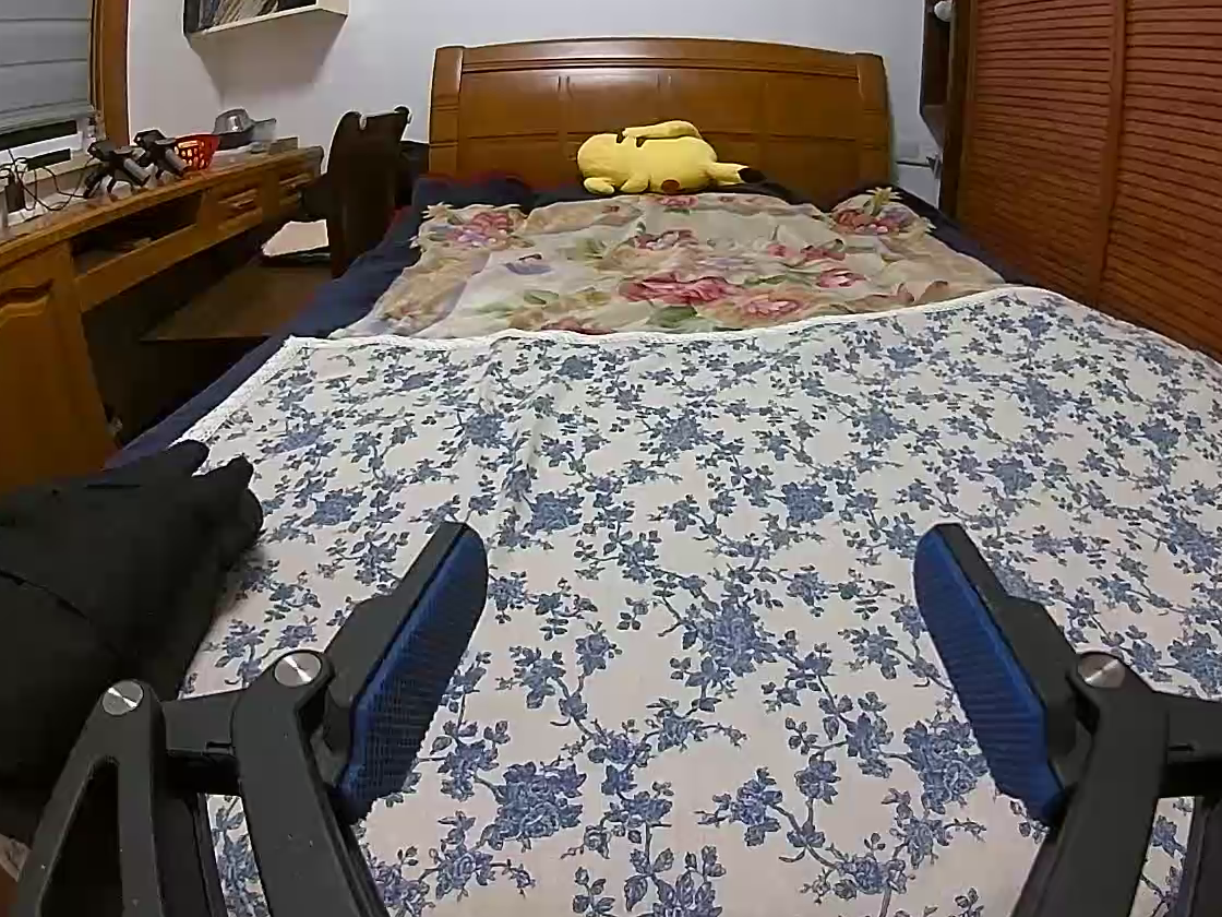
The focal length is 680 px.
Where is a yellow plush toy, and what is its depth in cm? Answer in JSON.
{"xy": [657, 162], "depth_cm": 176.9}
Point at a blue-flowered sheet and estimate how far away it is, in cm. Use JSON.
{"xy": [717, 460], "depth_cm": 63.7}
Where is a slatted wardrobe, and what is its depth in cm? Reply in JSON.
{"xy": [1186, 45], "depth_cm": 83.5}
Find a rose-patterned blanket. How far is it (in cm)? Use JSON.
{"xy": [673, 274], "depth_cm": 127.5}
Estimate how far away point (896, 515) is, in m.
0.556
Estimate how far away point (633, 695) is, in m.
0.365
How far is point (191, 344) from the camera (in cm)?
111.1
